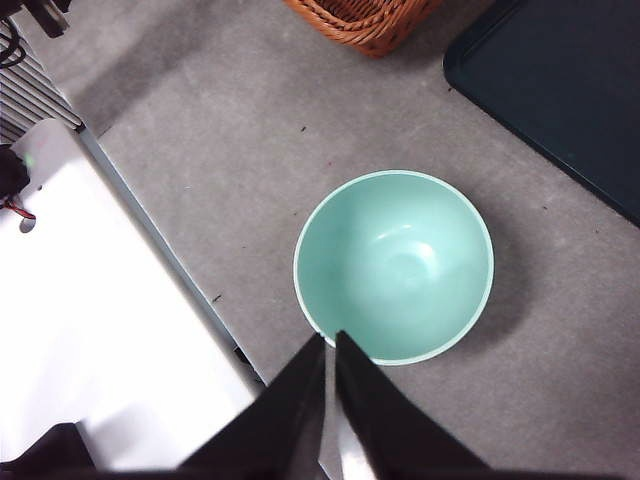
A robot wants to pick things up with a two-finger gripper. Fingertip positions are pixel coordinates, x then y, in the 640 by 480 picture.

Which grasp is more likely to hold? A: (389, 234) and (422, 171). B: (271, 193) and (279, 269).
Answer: A

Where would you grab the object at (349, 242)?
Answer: [[379, 160], [396, 240]]

